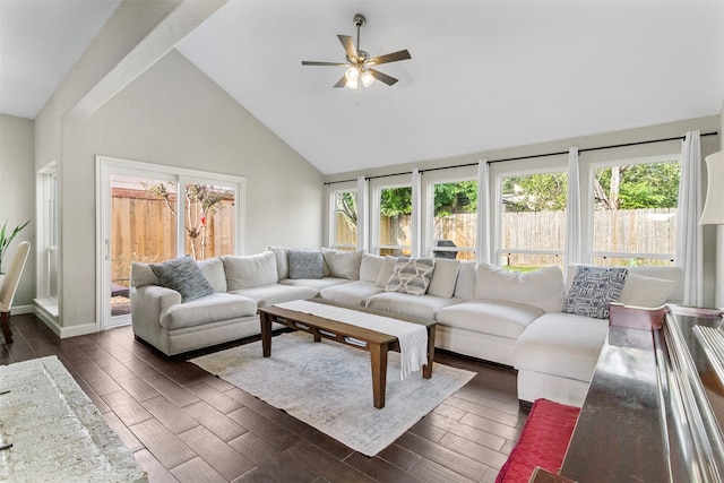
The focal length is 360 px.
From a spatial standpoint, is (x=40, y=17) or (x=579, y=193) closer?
(x=40, y=17)

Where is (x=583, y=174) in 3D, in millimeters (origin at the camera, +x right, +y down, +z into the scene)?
(2537, -766, 4074)

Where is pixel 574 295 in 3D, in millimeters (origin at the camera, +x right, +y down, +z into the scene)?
(1966, 503, 3291)

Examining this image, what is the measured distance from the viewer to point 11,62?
3.59 metres

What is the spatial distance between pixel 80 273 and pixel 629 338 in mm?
4946

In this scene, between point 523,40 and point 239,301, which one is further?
point 239,301

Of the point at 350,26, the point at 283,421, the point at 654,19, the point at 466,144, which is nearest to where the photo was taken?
the point at 283,421

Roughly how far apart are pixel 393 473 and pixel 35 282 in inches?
226

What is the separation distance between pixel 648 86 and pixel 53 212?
706cm

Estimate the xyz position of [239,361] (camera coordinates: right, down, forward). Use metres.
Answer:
(-1.10, 1.08, 3.19)

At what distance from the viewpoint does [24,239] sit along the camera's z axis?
4.85 m

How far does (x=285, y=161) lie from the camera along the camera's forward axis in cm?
602

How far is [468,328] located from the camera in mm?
3311

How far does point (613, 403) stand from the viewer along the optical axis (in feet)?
2.79

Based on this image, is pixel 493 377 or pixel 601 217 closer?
pixel 493 377

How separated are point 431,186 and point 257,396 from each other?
3948mm

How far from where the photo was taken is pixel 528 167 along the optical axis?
14.6 ft

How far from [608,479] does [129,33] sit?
10.9ft

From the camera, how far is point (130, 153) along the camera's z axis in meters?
4.33

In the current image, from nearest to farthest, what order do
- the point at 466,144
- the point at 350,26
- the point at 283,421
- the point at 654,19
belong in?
the point at 283,421
the point at 654,19
the point at 350,26
the point at 466,144

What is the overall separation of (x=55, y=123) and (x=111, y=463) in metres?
4.11

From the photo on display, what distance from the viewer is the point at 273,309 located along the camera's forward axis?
329 centimetres

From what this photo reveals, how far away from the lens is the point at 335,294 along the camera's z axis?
4402 mm
